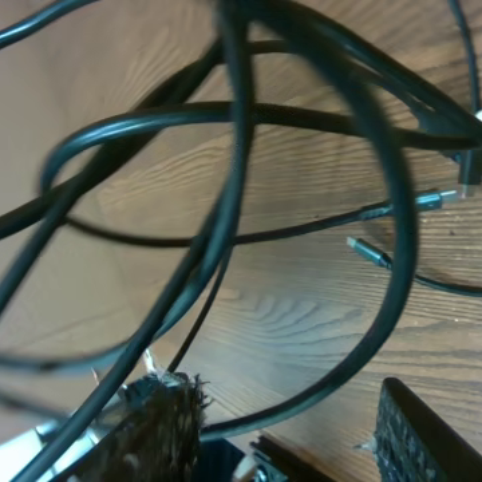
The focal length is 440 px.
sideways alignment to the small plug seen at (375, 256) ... 5.5 centimeters right.
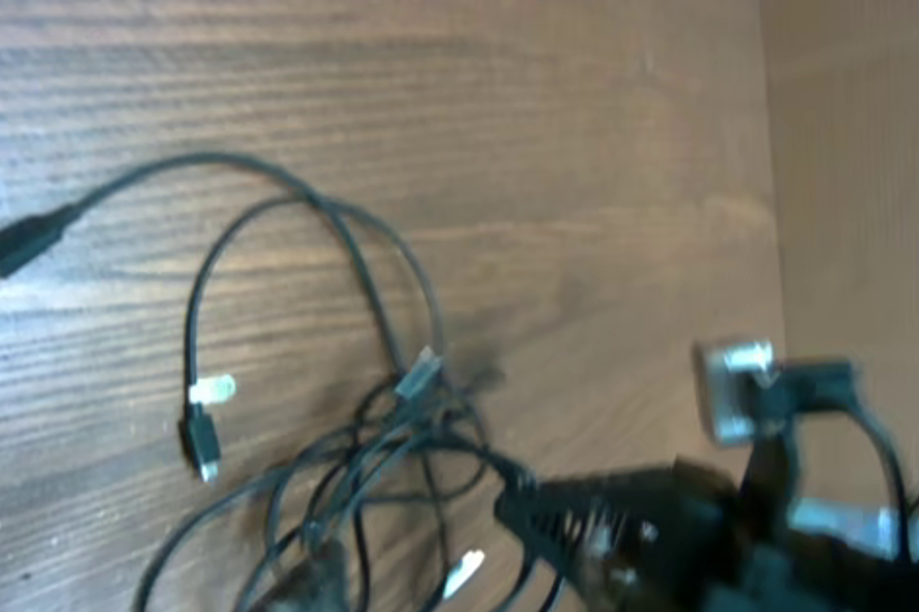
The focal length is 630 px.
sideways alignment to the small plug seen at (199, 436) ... 11.8 centimeters left.
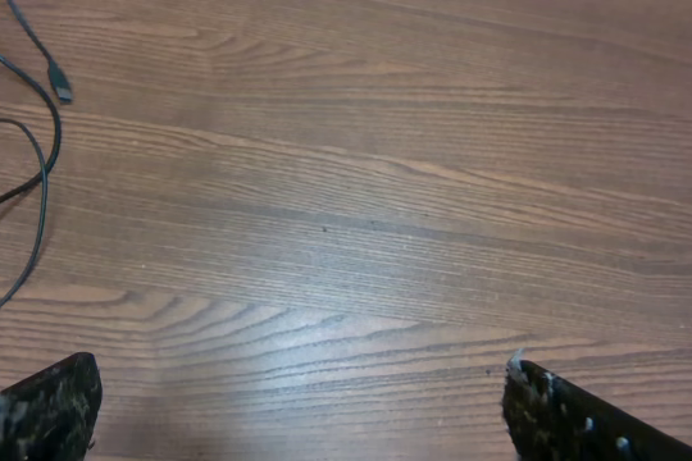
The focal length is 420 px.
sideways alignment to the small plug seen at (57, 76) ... 23.6 centimeters left.
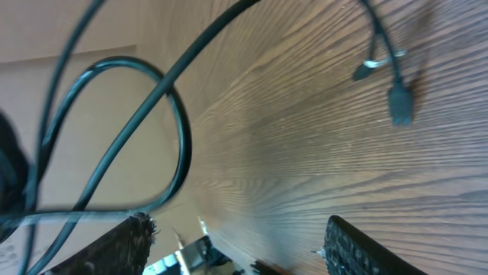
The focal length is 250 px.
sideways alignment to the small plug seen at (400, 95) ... 12.1 centimeters right.
